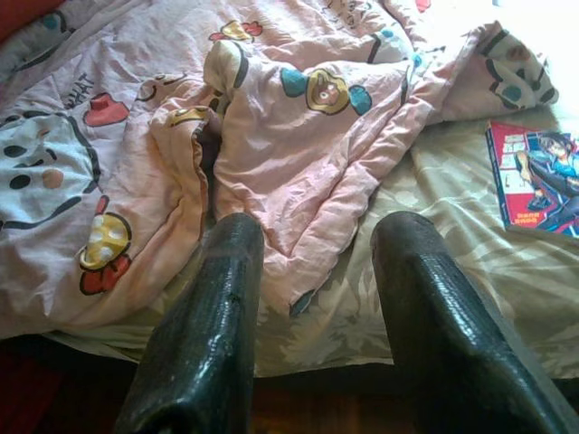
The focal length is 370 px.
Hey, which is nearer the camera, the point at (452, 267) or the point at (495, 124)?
the point at (452, 267)

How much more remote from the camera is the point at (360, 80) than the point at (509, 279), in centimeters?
10.9 cm

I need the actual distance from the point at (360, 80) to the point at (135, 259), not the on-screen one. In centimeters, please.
38.4 cm

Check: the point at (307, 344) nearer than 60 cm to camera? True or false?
true

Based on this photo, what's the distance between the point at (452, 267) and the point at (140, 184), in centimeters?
41.5 cm

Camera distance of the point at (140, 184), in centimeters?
42.8 cm

